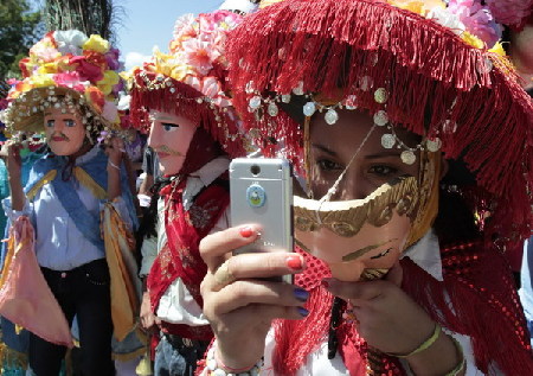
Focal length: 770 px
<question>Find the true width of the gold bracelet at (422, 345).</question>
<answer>around 52 mm</answer>
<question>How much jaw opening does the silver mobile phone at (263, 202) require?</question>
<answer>around 58 mm</answer>
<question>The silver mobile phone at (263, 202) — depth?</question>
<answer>around 718 mm</answer>
